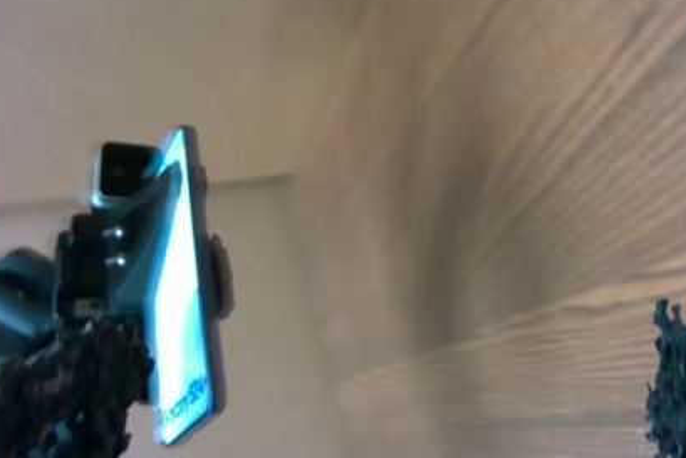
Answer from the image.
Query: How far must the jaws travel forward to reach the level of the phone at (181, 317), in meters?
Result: 0.141
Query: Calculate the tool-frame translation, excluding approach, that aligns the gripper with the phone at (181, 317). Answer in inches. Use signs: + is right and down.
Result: -4.4, 4.6
